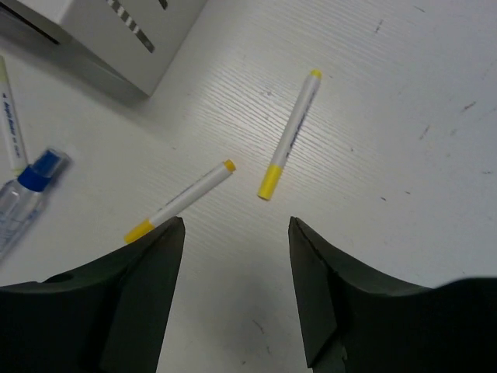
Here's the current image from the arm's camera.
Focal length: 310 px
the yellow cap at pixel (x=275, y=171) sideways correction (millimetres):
right 29
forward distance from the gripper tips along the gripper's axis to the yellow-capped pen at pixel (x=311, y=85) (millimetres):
162
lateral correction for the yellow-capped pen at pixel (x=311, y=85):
right
